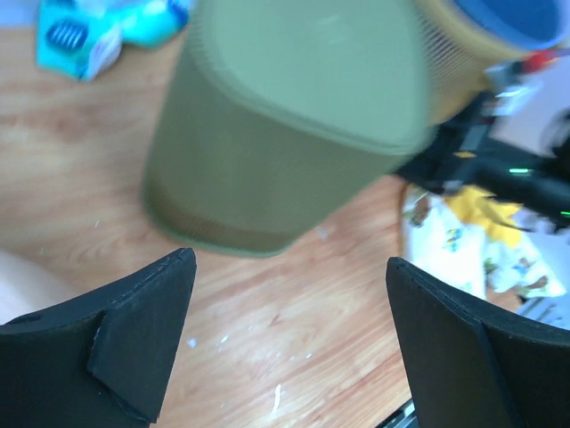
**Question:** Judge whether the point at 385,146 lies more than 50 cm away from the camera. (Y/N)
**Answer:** N

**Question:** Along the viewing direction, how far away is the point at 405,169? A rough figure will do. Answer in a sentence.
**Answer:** The point at 405,169 sits about 36 cm away.

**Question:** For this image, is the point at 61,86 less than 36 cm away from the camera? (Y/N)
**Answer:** N

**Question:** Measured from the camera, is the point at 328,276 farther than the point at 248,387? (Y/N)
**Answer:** Y

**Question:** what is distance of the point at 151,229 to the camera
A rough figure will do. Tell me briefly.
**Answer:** Estimated at 46 cm.

